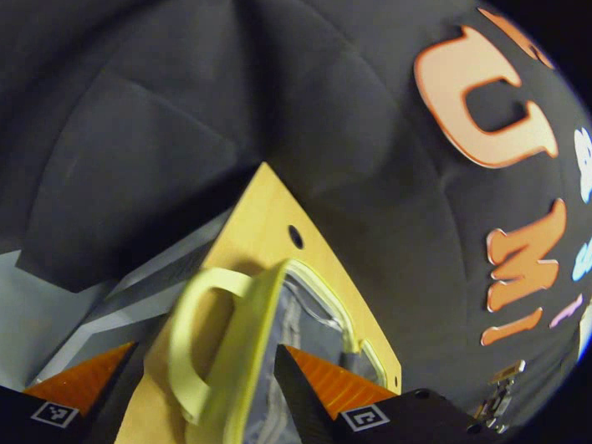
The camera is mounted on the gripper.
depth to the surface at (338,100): 19.0 inches
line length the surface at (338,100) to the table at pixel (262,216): 11.9 inches
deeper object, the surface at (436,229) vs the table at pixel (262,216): The surface at (436,229)
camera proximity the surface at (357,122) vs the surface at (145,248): The surface at (357,122)
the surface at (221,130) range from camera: 21.2 inches
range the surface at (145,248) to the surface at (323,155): 22.4 inches
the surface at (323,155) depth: 22.0 inches
